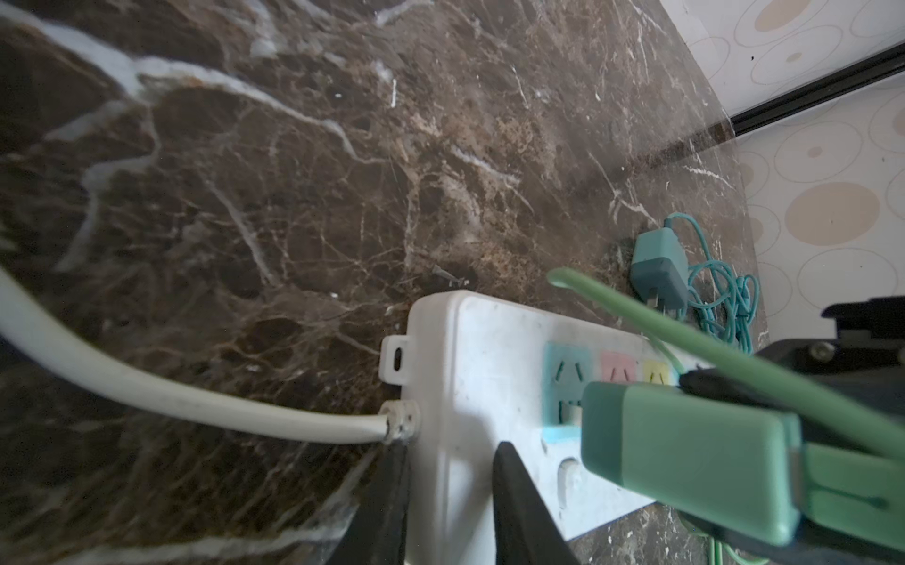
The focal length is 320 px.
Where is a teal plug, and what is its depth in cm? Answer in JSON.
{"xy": [658, 275], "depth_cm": 22.4}
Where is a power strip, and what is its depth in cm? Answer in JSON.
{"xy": [488, 359], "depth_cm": 10.1}
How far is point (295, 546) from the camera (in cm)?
8.9
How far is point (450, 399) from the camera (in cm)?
9.2
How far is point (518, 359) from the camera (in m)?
0.109
